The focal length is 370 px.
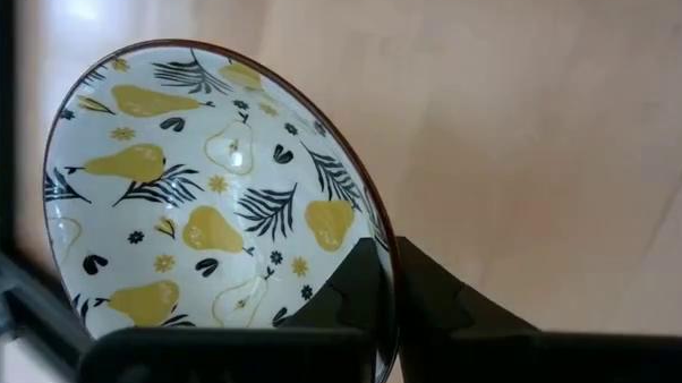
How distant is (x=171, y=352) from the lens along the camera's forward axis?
0.035m

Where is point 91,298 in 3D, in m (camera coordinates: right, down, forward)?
(-0.092, 0.039, 0.132)

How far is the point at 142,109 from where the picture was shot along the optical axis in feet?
0.409

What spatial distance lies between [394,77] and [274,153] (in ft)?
0.239

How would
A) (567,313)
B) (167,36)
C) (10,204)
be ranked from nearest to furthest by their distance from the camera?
(567,313) → (167,36) → (10,204)

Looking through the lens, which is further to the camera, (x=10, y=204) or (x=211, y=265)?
(x=10, y=204)

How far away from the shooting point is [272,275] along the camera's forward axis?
0.137 meters

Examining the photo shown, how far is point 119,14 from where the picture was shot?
23.8cm

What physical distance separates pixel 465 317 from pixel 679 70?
0.131 m

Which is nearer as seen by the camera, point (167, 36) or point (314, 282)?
point (314, 282)

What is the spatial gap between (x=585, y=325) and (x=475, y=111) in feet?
0.319

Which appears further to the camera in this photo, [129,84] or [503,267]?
[503,267]

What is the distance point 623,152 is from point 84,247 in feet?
0.663

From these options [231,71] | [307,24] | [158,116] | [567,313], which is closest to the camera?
[231,71]

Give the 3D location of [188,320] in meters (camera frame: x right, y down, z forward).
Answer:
(-0.058, 0.049, 0.138)

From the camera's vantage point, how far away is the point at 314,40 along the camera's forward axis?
0.595 feet

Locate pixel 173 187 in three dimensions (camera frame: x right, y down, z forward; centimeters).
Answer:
(-6.5, -0.2, 14.0)

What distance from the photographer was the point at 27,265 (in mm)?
334

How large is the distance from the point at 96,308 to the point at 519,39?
19.0 centimetres

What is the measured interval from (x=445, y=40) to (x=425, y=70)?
0.048 feet

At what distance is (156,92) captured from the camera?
120 millimetres

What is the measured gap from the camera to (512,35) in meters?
0.145

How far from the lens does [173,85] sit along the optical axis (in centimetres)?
11.8
